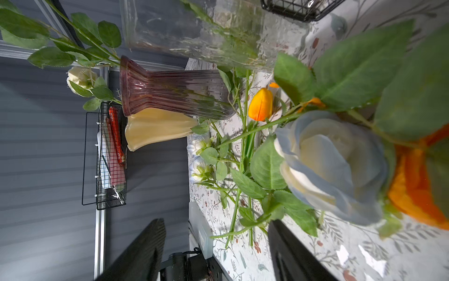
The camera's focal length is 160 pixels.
* **horizontal and vertical gripper correction for the orange tulip seen at (261, 105):** right: 6cm, then up: 2cm
* **L/R of the yellow vase seen at (155, 125) w.r.t. gripper:** left
* **the yellow vase seen at (155, 125) forward distance from tips along the tool axis:** 34cm
* **the orange tulip seen at (261, 105) forward distance from tips along the tool axis:** 16cm
